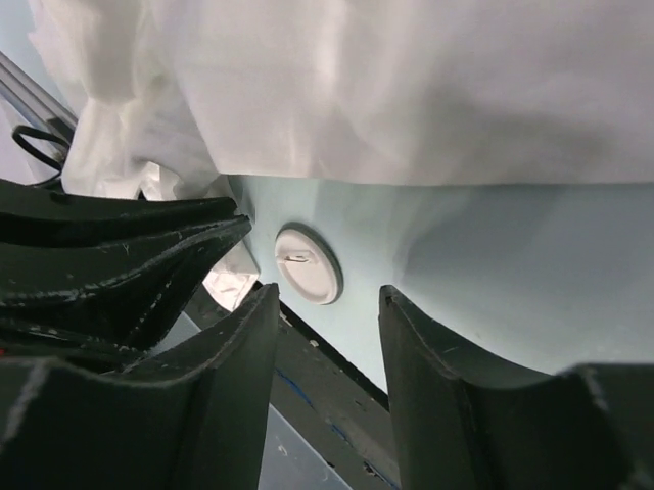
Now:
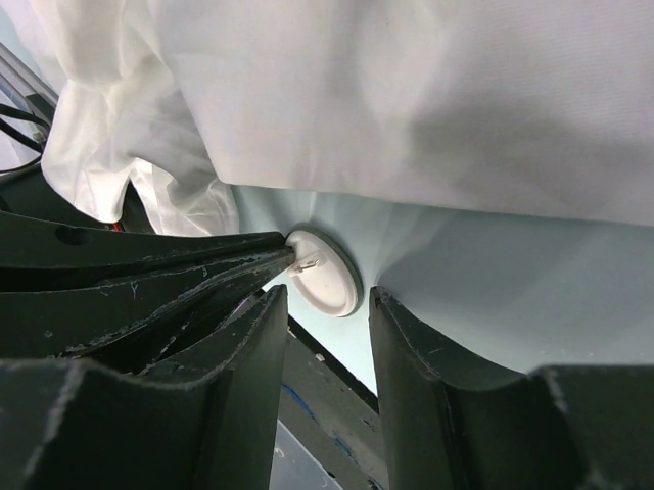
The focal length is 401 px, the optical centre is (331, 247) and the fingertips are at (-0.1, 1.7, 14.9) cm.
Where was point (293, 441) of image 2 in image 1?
[294, 435]
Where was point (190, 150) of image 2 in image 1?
[194, 154]
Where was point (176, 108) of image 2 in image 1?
[182, 118]
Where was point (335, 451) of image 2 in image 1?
[332, 437]
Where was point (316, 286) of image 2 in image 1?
[303, 277]
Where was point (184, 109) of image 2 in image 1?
[189, 118]
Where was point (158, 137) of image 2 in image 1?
[167, 144]
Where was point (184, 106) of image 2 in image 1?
[189, 115]
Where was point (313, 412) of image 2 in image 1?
[310, 400]
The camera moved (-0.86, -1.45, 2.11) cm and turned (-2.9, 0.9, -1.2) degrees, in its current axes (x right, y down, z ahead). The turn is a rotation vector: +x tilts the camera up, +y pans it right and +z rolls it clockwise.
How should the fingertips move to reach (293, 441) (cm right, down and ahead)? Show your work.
In image 1: (294, 435)
Lens distortion: small
Without the rotation = (294, 435) rotated by (2.9, -0.9, 1.2) degrees = (285, 410)
Shift in y = 410 - 441 = -31 px
Pixels from centre = 410 - 247 = 163 px
Depth = (focal length · move down - pixels from centre · move ahead) / shift = (401 · (-1.45) - 163 · 2.11) / (-31) = (-581.45 - 343.93) / (-31) = -925.38 / (-31) = 29.9 cm
Right of the camera ≈ -2.8 cm
Down from the camera ≈ 14.6 cm
From the fingertips = (right, down, depth) - fingertips = (-2.8, 14.6, 29.9) - (-0.1, 1.7, 14.9) = (-2.7, 12.9, 15.0) cm
If I closed now, would that point be between the fingertips? no
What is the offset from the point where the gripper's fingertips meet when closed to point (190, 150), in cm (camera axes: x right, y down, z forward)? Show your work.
In image 1: (194, 154)
Lens distortion: small
Without the rotation = (194, 154) rotated by (2.9, -0.9, 1.2) degrees = (187, 129)
Shift in y = 129 - 150 = -21 px
Pixels from centre = 129 - 247 = -118 px
Depth = (focal length · move down - pixels from centre · move ahead) / shift = (401 · (-1.45) - (-118) · 2.11) / (-21) = (-581.45 - (-248.98)) / (-21) = -332.47 / (-21) = 15.8 cm
Right of the camera = (x - centre x) · depth / focal length = (190 - 331) · 15.8 / 401 = -5.6 cm
Down from the camera = (y - centre y) · depth / focal length = (150 - 247) · 15.8 / 401 = -3.8 cm
From the fingertips = (right, down, depth) - fingertips = (-5.6, -3.8, 15.8) - (-0.1, 1.7, 14.9) = (-5.5, -5.5, 0.9) cm
If I closed now, would that point be between the fingertips? no
